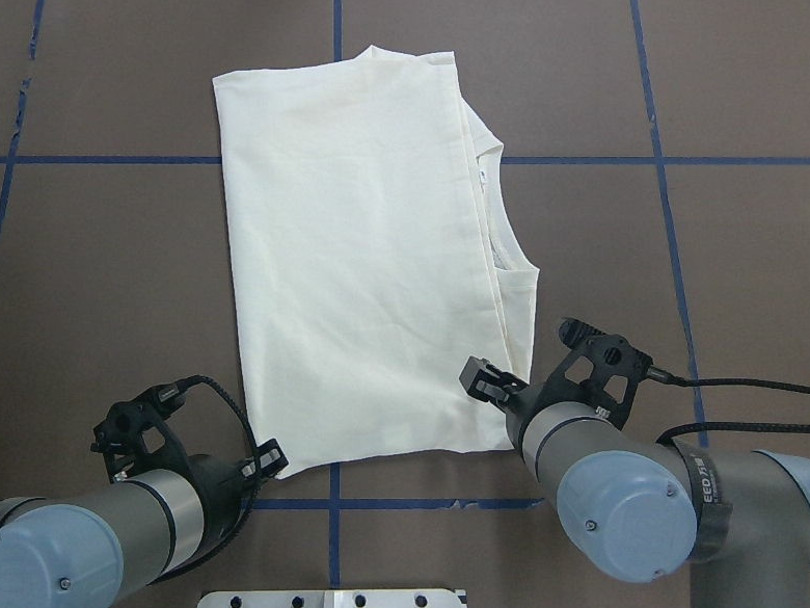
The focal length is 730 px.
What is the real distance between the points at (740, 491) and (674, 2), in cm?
72.6
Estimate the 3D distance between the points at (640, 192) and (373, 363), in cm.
39.2
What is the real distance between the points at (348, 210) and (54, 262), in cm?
35.0
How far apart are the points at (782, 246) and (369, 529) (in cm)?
58.2
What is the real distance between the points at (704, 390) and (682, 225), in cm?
19.6
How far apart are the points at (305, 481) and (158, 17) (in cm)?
63.0
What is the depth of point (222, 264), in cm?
84.8
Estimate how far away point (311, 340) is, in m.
0.804
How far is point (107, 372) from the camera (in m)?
0.800
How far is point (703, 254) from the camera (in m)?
0.861
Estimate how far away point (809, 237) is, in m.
0.868
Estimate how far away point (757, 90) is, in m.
0.936
